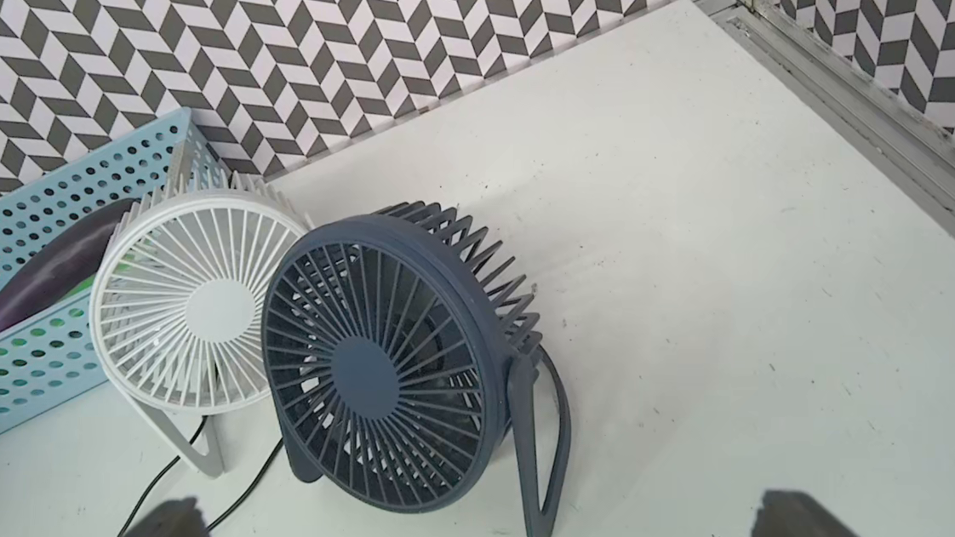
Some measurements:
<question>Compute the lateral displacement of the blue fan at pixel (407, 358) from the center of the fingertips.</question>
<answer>left 1.9 centimeters</answer>
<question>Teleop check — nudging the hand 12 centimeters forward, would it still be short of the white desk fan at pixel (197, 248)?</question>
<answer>yes</answer>
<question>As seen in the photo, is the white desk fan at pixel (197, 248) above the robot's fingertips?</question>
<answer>yes</answer>
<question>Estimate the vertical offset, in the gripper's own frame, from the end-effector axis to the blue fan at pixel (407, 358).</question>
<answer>down 8.0 centimeters</answer>
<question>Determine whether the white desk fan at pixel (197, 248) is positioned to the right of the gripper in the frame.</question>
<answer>no</answer>
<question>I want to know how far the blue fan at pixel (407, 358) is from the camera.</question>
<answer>about 24.1 centimeters</answer>
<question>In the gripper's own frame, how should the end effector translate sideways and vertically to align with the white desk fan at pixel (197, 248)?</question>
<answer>left 14.3 centimeters and down 8.5 centimeters</answer>
